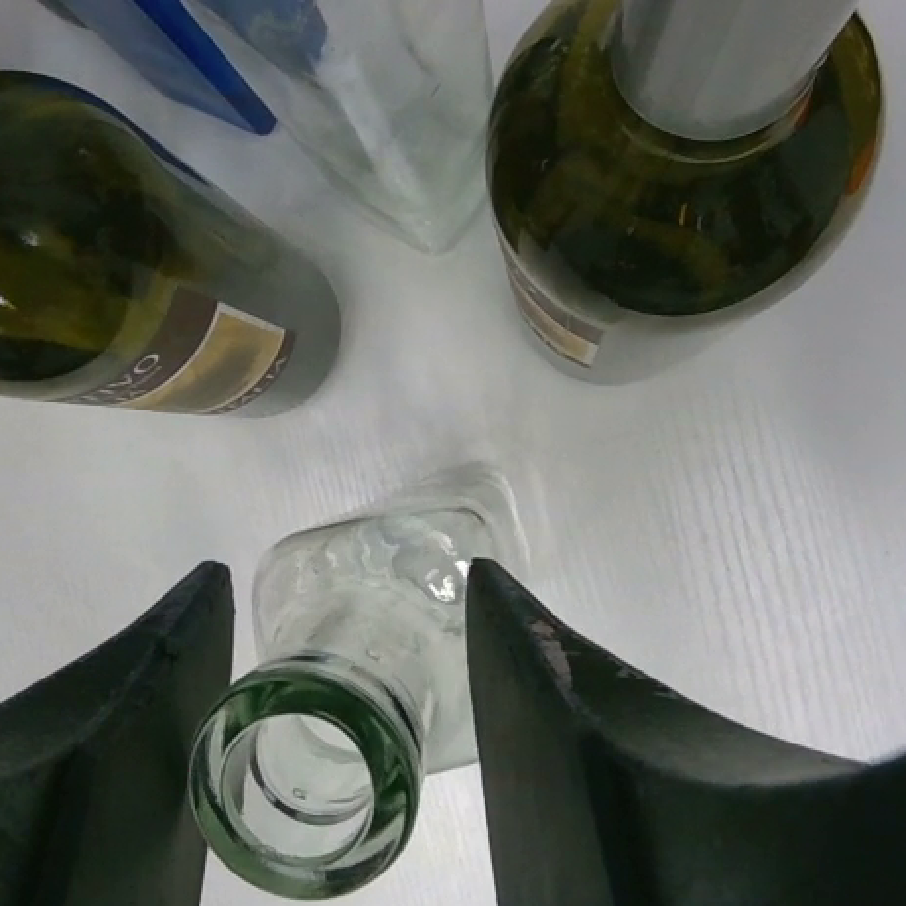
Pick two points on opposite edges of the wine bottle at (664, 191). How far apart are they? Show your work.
Actual size ≈ 6.8 cm
Edges: (491, 191), (865, 191)
Size in the image = 865 − 491 = 374 px
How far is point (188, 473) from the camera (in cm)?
38.3
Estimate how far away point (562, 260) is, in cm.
16.3
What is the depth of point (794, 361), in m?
0.33
